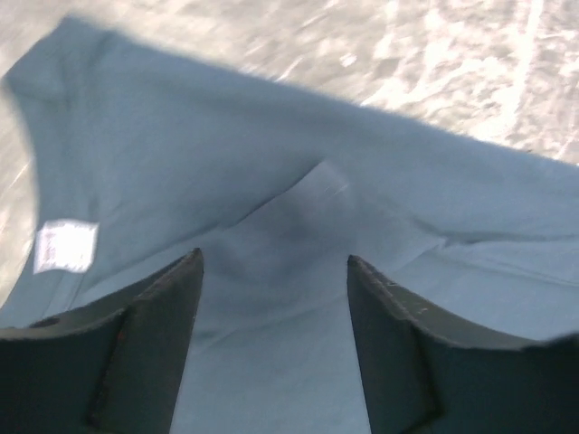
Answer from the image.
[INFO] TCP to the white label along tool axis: 3.9 cm
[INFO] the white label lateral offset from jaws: left: 12.8 cm
